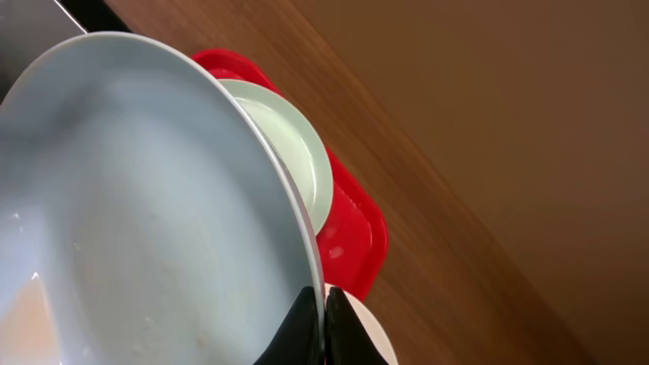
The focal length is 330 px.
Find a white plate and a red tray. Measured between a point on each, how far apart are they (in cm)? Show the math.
White plate: pixel (285, 126), depth ≈ 36.6 cm
Red tray: pixel (352, 236), depth ≈ 38.8 cm
Gap in the image plane ≈ 14.8 cm
Depth gap = 38.8 − 36.6 = 2.2 cm
Straight-line distance = √(gap in the image plane² + depth gap²) = √(14.8² + 2.2²) = 15.0 cm
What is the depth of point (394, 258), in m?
0.42
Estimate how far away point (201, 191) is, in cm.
11.8
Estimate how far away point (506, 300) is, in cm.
55.0
